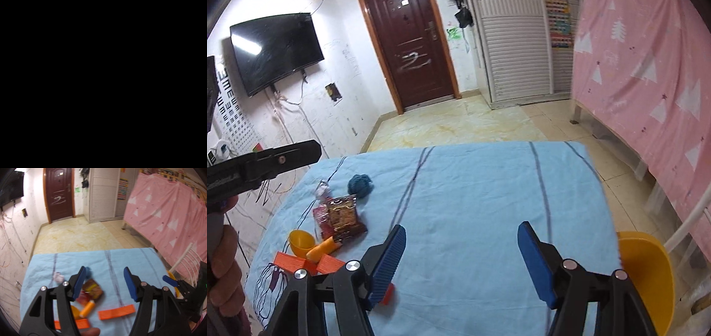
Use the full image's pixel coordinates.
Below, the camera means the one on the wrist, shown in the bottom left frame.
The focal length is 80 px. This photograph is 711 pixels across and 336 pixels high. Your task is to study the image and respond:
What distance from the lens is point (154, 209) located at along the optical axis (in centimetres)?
106.7

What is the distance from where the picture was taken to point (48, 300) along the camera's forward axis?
0.051 metres

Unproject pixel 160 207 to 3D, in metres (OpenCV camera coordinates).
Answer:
(0.941, -0.710, 0.973)

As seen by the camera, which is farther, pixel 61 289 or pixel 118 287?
pixel 118 287

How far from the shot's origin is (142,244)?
158.4 cm

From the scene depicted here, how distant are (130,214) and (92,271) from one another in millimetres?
1648

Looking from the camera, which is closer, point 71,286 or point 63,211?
point 71,286

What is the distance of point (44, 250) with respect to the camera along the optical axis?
122.6 centimetres

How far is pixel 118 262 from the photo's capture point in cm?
28.1

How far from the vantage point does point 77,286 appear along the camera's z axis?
7.4cm

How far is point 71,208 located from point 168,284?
2.650m

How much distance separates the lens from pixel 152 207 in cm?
109.0

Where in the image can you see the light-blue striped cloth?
(129,257)

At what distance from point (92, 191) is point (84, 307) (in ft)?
6.544

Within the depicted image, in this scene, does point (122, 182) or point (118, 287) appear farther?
point (122, 182)

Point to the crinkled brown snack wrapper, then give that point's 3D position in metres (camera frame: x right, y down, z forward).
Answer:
(93,288), at (-0.027, 0.097, 0.179)

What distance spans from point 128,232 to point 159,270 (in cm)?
172.3

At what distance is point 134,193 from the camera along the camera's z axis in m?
1.272

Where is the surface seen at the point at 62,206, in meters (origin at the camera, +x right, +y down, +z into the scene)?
(-1.249, -1.281, 1.890)
